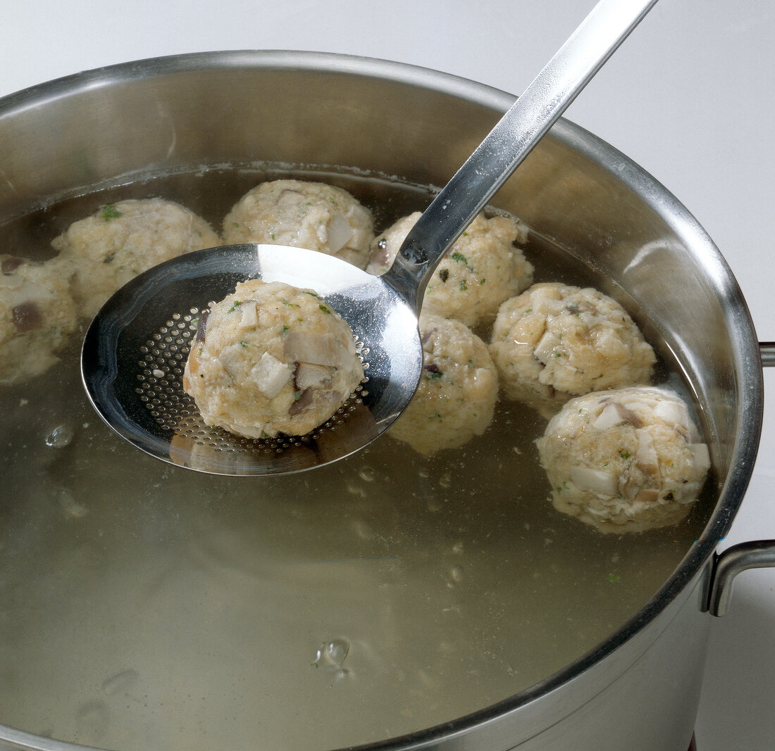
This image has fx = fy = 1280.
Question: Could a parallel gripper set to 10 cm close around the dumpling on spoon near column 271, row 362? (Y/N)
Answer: Y.

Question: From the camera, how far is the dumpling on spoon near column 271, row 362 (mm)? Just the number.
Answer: 422

